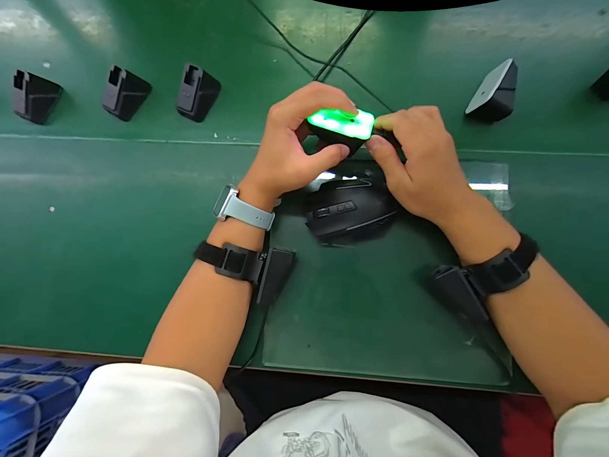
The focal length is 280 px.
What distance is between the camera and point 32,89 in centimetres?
39.8

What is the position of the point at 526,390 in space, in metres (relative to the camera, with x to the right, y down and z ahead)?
(0.251, 0.183, 0.314)

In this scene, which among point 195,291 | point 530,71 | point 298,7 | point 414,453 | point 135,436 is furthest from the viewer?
point 298,7

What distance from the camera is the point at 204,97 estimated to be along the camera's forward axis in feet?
1.280

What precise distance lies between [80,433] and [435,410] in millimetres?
659

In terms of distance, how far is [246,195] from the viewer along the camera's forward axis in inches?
12.31

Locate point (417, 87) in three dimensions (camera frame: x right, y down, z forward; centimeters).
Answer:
(16.3, -20.5, 40.2)

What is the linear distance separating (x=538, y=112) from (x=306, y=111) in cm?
36.0

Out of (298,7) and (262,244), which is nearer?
(262,244)

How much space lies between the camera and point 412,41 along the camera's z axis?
40.8 centimetres

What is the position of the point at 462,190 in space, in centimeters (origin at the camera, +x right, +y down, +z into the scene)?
(17.4, -4.2, 30.4)

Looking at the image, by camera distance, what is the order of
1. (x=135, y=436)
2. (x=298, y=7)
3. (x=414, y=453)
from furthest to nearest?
(x=298, y=7) > (x=414, y=453) > (x=135, y=436)

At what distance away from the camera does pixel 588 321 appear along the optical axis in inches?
10.11

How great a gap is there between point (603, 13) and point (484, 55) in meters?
0.177

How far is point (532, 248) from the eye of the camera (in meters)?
0.281

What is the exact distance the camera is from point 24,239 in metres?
0.383

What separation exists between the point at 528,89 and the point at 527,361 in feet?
1.177

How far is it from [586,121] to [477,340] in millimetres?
358

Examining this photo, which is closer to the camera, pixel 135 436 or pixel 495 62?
pixel 135 436

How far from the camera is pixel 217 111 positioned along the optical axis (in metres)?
0.409

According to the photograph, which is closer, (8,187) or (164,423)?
(164,423)

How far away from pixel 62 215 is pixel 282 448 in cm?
41.4

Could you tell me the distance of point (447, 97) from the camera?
38.9 centimetres
